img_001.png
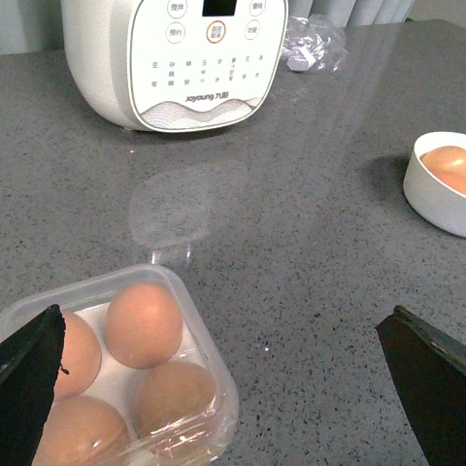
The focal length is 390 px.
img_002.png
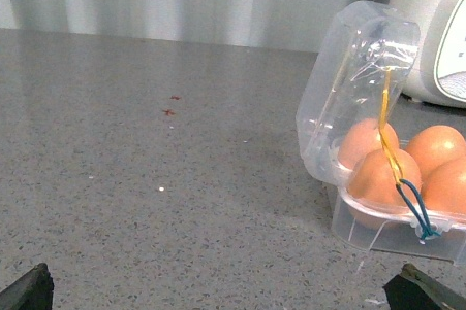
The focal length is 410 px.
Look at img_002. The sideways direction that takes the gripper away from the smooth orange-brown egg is left.
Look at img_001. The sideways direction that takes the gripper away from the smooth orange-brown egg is right.
